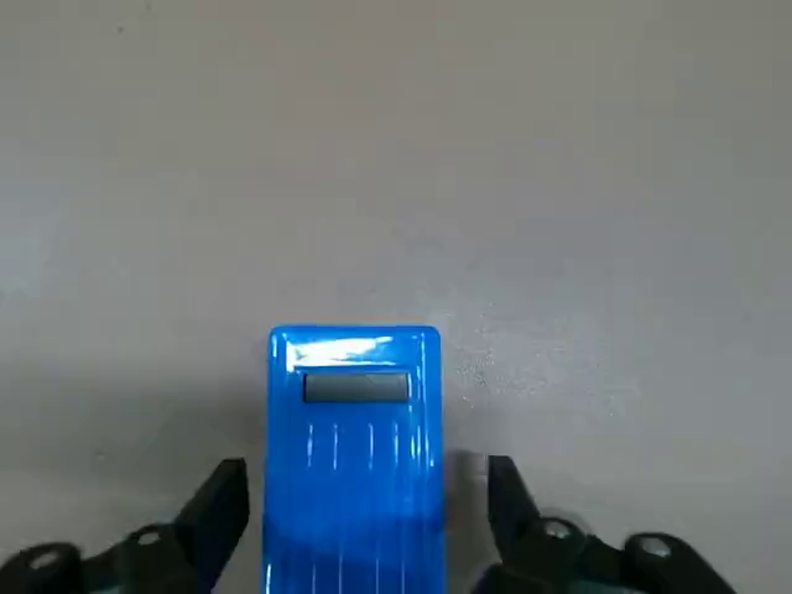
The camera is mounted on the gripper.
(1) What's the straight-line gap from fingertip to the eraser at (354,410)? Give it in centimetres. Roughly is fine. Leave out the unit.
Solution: 3
